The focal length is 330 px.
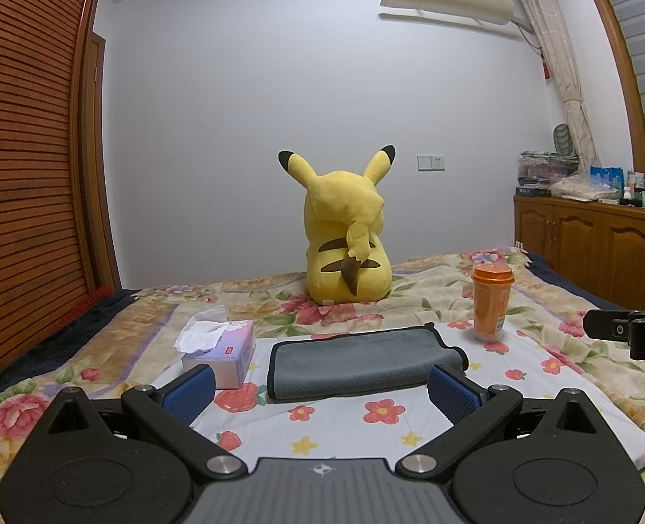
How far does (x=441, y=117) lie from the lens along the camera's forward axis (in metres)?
1.726

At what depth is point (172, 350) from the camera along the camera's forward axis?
614 mm

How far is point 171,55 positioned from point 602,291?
2.619 meters

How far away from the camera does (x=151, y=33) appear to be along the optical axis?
1.499 metres

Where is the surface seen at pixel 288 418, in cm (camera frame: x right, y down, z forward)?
(-4.3, 19.6, 38.3)

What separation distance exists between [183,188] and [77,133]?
981 mm

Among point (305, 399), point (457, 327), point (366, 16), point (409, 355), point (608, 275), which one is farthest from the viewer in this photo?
point (366, 16)

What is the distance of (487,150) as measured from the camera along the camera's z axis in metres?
1.767

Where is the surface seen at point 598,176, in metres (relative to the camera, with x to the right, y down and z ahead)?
(1.463, -0.500, 1.261)

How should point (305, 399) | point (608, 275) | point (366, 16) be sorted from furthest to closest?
point (366, 16), point (608, 275), point (305, 399)

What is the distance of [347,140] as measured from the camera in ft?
5.704

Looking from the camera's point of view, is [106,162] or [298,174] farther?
[106,162]

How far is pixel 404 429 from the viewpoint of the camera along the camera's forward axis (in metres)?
0.345

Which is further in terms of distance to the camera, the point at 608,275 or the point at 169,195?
the point at 169,195

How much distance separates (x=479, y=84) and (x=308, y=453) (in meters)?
2.151

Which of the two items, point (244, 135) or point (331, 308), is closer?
point (331, 308)

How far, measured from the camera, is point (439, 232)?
1868 mm

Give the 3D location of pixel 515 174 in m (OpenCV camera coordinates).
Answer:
(1.220, -0.581, 1.795)

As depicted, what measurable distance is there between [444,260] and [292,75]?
1.310m

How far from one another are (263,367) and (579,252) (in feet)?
5.181

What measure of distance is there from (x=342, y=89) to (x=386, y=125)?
32.2 cm

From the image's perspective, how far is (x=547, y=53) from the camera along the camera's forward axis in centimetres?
136.6

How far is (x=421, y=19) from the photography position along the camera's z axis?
1591mm
